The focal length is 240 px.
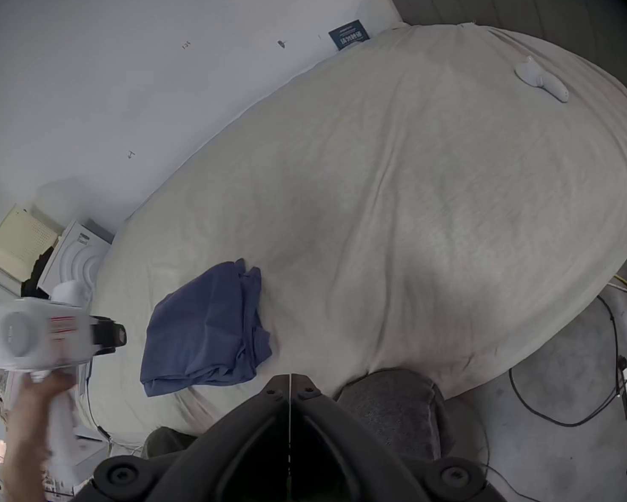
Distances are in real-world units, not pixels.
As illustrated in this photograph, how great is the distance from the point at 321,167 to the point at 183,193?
54.8cm

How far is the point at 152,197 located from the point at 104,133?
0.541m

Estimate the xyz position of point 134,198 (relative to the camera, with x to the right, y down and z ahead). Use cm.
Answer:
(-113.7, -37.0, 125.3)

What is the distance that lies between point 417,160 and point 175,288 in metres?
0.479

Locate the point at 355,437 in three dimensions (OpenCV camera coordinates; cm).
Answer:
(1.4, 5.4, 5.7)

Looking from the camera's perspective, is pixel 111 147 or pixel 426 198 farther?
pixel 111 147

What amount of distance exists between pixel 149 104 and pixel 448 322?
1.432 m

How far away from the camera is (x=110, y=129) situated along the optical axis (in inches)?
35.55

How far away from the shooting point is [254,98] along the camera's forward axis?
3.410ft

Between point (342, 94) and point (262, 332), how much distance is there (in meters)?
0.566

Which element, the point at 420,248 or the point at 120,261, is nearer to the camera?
the point at 420,248

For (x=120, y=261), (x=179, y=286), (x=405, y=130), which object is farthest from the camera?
(x=120, y=261)

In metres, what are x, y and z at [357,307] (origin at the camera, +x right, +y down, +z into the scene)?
(0.047, 0.058, 0.245)

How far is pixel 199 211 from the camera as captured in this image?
1.802 ft

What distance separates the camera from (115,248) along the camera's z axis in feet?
3.296

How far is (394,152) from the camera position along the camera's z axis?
1.093 feet

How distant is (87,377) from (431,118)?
1238 millimetres

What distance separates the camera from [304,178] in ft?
1.312

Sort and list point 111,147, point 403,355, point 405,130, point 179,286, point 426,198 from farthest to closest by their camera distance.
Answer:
point 111,147 → point 179,286 → point 405,130 → point 426,198 → point 403,355

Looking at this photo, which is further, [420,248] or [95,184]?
[95,184]

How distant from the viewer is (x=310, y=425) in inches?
2.61

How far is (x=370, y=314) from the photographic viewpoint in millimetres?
237

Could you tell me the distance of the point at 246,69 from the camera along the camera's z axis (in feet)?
3.015
